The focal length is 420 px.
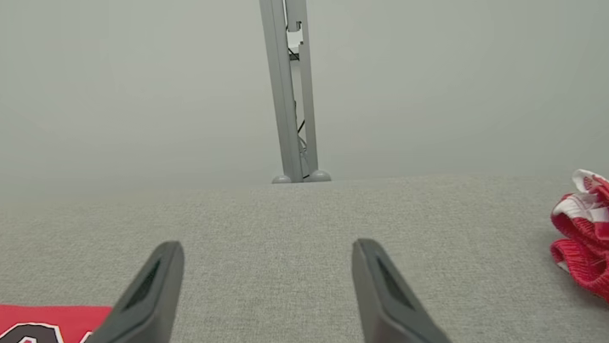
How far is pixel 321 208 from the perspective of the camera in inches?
17.27

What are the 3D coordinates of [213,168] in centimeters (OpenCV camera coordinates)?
(-18.8, -0.7, 83.9)

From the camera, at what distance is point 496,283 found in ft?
1.020

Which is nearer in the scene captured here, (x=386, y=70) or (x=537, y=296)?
(x=537, y=296)

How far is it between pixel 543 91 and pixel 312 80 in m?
0.384

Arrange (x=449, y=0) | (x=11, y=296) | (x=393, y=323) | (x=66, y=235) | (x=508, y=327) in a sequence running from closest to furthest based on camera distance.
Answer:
1. (x=393, y=323)
2. (x=508, y=327)
3. (x=11, y=296)
4. (x=66, y=235)
5. (x=449, y=0)

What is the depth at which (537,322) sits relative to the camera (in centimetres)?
27.5

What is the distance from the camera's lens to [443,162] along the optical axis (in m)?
0.813

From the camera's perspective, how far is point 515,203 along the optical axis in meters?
0.419

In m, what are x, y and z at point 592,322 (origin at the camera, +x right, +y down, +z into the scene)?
(0.184, 0.096, 0.274)

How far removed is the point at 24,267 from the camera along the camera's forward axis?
1.217ft

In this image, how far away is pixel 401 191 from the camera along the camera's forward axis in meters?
0.462

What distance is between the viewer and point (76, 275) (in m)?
0.352

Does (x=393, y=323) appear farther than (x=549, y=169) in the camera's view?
No

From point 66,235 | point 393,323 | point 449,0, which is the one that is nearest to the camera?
point 393,323

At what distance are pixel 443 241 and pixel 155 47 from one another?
0.608 m

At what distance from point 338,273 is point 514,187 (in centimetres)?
24.0

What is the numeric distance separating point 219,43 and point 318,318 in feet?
1.897

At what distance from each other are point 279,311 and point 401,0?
574mm

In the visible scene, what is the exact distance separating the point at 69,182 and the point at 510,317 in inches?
34.67

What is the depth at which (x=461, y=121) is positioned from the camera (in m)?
0.779

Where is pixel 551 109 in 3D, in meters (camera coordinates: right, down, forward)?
(0.414, -0.103, 0.759)

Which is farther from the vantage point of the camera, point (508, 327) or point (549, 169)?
point (549, 169)
